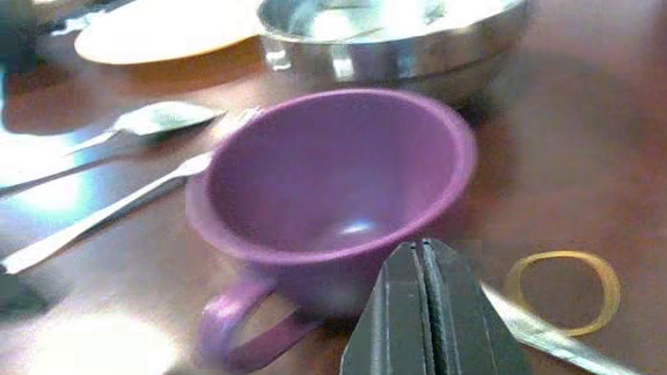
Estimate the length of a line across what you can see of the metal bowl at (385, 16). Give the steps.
Real span: about 16.1 cm
Edge pixels: (263, 1), (521, 33)
Span in the image = sqrt((521 - 263)^2 + (33 - 1)^2) = 260 px
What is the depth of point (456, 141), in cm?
17.0
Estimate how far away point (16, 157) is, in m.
0.324
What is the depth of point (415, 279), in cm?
8.6
